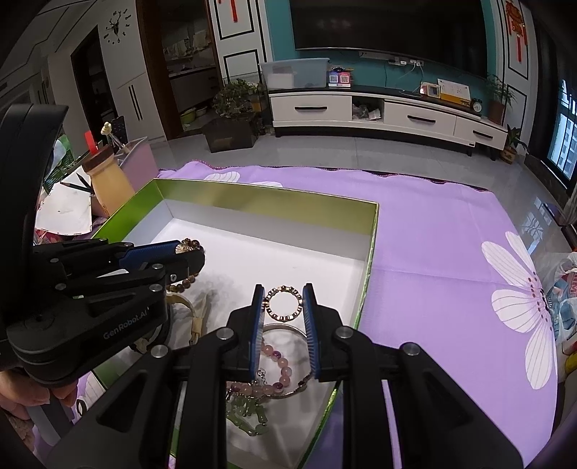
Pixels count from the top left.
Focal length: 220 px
1. Pick the farther one: the purple flowered cloth at 450,274 or pixel 338,157.
Pixel 338,157.
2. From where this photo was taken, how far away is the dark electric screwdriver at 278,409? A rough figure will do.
No dark electric screwdriver in view.
